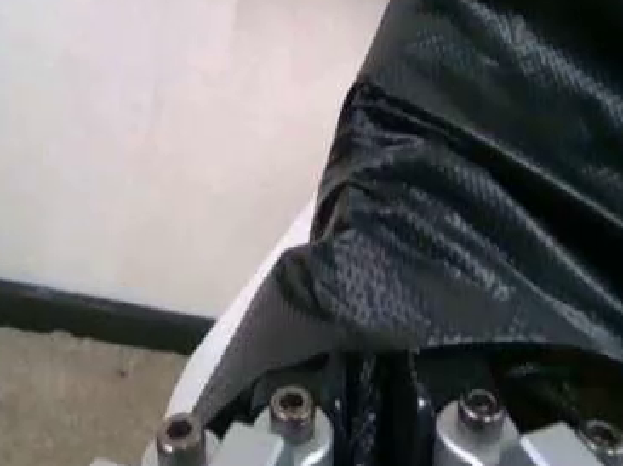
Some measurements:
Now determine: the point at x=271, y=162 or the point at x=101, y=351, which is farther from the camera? point at x=101, y=351
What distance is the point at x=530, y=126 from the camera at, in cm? 11.3
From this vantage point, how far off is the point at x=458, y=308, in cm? 10.2
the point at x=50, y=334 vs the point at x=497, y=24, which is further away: point at x=50, y=334
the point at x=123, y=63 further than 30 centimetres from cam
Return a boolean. True
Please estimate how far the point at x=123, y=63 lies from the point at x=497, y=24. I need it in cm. 39.5
